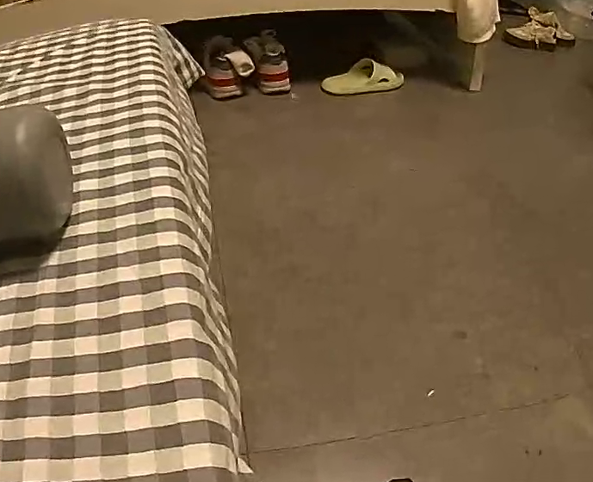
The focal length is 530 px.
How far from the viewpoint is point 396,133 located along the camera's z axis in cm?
130.9

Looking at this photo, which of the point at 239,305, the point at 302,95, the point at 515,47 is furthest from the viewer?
the point at 515,47

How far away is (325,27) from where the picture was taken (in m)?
1.599

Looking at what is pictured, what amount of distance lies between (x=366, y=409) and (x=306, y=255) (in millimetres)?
327

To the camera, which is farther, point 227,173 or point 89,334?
point 227,173

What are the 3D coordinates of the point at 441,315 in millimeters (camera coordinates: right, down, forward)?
(255, 120, 893)

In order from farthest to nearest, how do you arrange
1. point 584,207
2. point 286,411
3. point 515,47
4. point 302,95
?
point 515,47 → point 302,95 → point 584,207 → point 286,411

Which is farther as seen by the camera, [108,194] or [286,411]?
[286,411]

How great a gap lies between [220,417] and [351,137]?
115.0 cm

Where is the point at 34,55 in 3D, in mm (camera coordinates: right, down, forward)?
(-234, -186, 438)

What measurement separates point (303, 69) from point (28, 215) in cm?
142.2

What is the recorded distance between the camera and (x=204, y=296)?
235 millimetres

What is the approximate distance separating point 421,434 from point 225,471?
24.86 inches

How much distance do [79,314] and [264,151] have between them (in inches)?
40.93

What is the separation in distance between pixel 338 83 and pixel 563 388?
988mm

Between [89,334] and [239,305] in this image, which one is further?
[239,305]

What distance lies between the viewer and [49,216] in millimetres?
232

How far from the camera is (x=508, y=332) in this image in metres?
0.872

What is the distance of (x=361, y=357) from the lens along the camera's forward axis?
82.6 cm

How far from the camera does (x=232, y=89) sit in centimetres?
138.7

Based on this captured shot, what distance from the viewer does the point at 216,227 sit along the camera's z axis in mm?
1037

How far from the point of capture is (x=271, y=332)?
85.8cm

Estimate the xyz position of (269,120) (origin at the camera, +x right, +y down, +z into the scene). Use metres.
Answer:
(-0.059, -0.309, 1.335)
